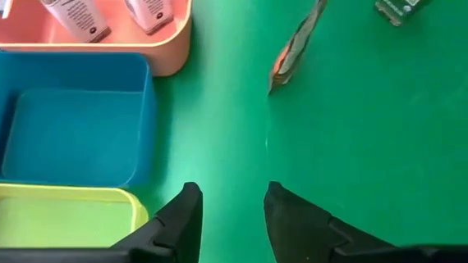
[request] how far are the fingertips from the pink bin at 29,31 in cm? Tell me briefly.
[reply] Around 33.5 centimeters, I'd say.
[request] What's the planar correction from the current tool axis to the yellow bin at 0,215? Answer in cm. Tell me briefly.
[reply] The gripper should go 22.9 centimeters left and 10.5 centimeters down.
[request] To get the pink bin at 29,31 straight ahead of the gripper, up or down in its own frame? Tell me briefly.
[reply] It's up.
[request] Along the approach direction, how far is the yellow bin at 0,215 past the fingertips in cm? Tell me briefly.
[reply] Around 13.9 centimeters to go.
